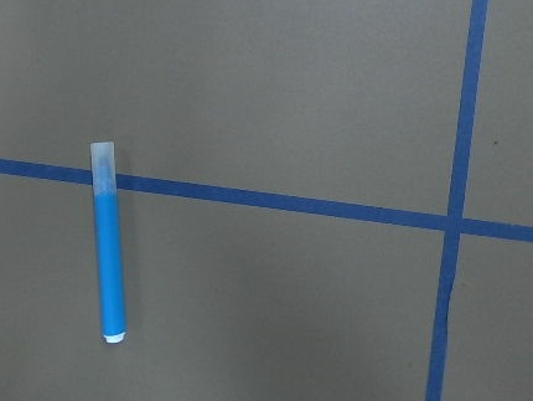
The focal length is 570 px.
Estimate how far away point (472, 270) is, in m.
0.377
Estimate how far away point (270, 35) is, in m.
0.390
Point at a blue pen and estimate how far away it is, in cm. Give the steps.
Location: (102, 152)
Endpoints: (102, 143), (115, 341)
Apparent size = √((115 − 102)² + (341 − 143)²) = 198 px
True size ≈ 13.1 cm
Distance from the camera = focal length × true size / apparent size = 570 × 13.1 / 198 = 37.7 cm
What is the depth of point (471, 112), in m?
0.380
